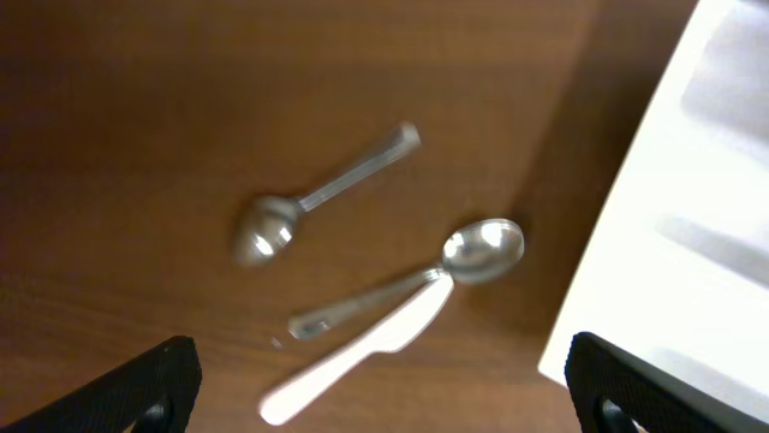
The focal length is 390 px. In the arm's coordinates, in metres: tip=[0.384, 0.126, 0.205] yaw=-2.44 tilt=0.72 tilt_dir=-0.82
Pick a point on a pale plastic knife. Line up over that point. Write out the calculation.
Pale plastic knife: pixel (393, 332)
Going straight down, the gripper lands at: (395, 333)
Gap right in the picture ≈ -0.002 m
Gap up in the picture ≈ 0.001 m
Picture right, in the arm's axes = (cos(yaw), sin(yaw)) = (cos(-2.44), sin(-2.44)) = (-0.764, -0.645)
Picture up, in the arm's axes = (-sin(yaw), cos(yaw)) = (0.645, -0.764)
Move = gap right × picture right + gap up × picture up = -0.002 × (-0.764, -0.645) + 0.001 × (0.645, -0.764) = (0.002, 0.001) m
New position = tip + move = (0.384, 0.126) + (0.002, 0.001) = (0.386, 0.127) m
Length of the move = √(0.002² + 0.001²) = 0.002 m
Lined up to begin with (within 0.02 m)? 0.002 < 0.02, so yes
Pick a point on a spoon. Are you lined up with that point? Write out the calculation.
Spoon: pixel (484, 247)
Going straight down, the gripper lands at: (395, 333)
Gap right in the picture ≈ 0.071 m
Gap up in the picture ≈ 0.067 m
Picture right, in the arm's axes = (cos(yaw), sin(yaw)) = (cos(-2.44), sin(-2.44)) = (-0.764, -0.645)
Picture up, in the arm's axes = (-sin(yaw), cos(yaw)) = (0.645, -0.764)
Move = gap right × picture right + gap up × picture up = 0.071 × (-0.764, -0.645) + 0.067 × (0.645, -0.764) = (-0.011, -0.097) m
New position = tip + move = (0.384, 0.126) + (-0.011, -0.097) = (0.373, 0.029) m
Length of the move = √((-0.011)² + (-0.097)²) = 0.098 m
Lined up (within 0.02 m)? 0.098 ≥ 0.02, so no
